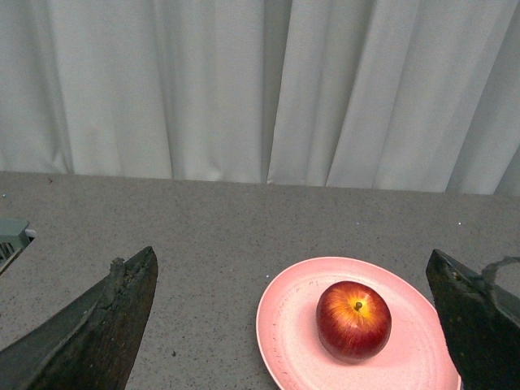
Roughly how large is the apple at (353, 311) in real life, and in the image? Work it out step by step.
Actual size: about 8.4 cm
Edge pixels: (353, 281), (353, 362)
Apparent size = 362 - 281 = 81 px
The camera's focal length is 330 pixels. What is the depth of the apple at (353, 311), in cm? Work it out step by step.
Distance = focal length * actual size / apparent size = 330 * 8.4 / 81 = 34.2 cm
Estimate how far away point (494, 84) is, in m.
0.604
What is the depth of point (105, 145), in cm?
65.5
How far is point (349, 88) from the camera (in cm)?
59.6
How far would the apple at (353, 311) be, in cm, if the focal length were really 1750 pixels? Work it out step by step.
Distance = focal length * actual size / apparent size = 1750 * 8.4 / 81 = 181.5 cm
